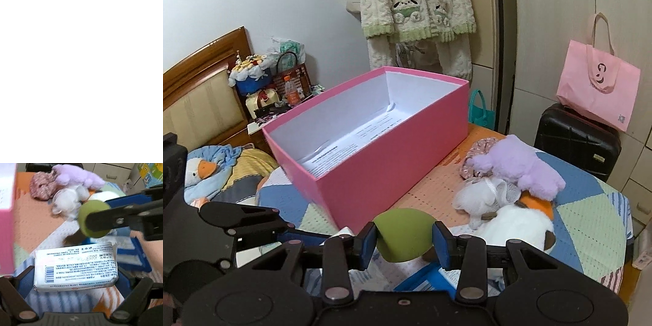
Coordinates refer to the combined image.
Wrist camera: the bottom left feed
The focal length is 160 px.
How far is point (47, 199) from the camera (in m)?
0.344
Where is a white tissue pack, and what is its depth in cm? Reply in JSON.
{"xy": [75, 268], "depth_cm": 13.6}
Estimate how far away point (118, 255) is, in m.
0.243
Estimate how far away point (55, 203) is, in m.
0.286
